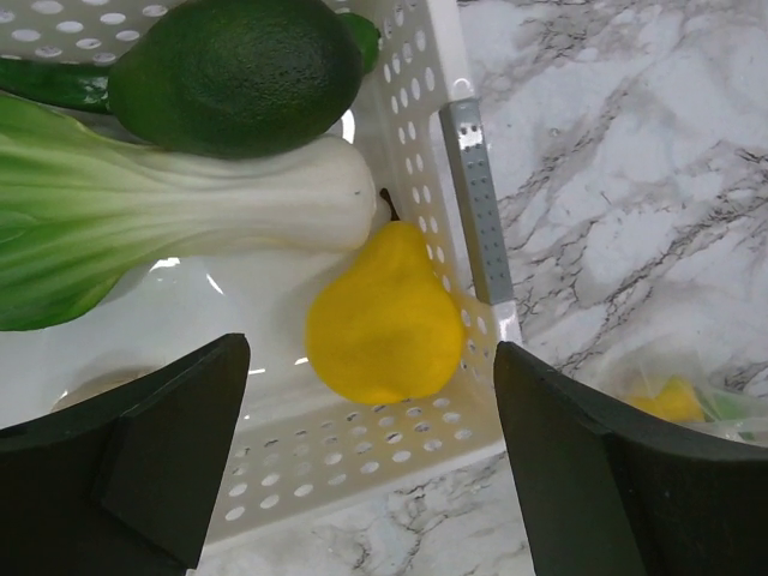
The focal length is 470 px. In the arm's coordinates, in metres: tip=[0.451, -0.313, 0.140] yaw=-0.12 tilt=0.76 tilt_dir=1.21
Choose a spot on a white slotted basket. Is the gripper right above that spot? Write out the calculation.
White slotted basket: pixel (313, 453)
Where the gripper would land: (345, 322)
Error right in the image ≈ -0.013 m
Error up in the image ≈ -0.068 m
Image right, in the arm's axes = (cos(yaw), sin(yaw)) = (cos(-0.12), sin(-0.12)) = (0.993, -0.120)
Image up, in the arm's axes = (-sin(yaw), cos(yaw)) = (0.120, 0.993)
Move = error right * image right + error up * image up = -0.013 * (0.993, -0.120) + (-0.068) * (0.120, 0.993) = (-0.021, -0.066) m
New position = tip + move = (0.451, -0.313) + (-0.021, -0.066) = (0.430, -0.379) m
Distance to move = sqrt((-0.021)^2 + (-0.066)^2) = 0.069 m
Lined up (within 0.02 m)? 0.069 >= 0.02, so no
